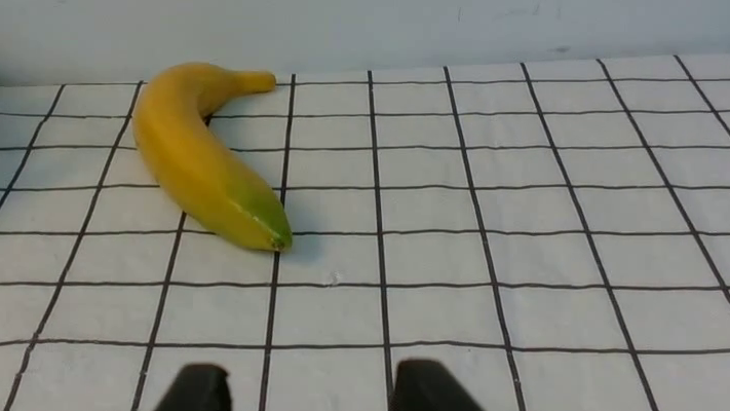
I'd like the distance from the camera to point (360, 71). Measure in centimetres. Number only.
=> 59.2
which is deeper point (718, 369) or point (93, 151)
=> point (93, 151)
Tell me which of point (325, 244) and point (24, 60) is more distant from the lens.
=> point (24, 60)
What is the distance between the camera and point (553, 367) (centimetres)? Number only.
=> 37.3
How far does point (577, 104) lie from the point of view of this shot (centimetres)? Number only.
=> 55.2
